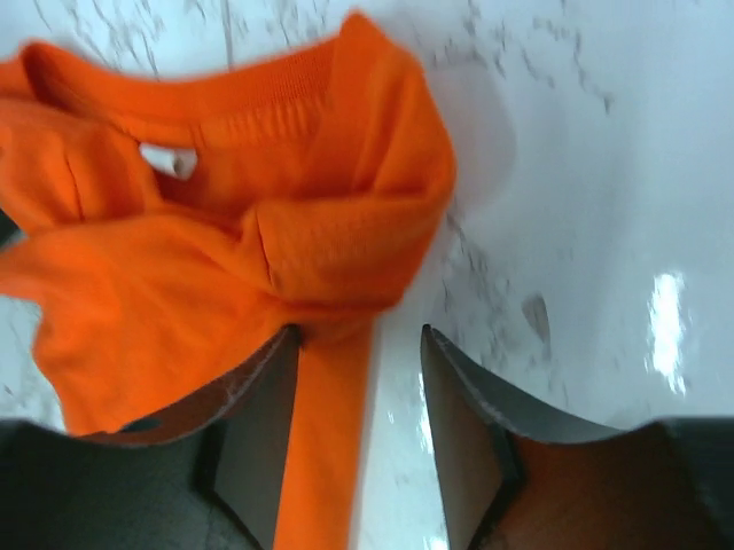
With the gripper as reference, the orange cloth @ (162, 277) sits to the left.
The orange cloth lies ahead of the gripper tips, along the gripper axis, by 36 mm.
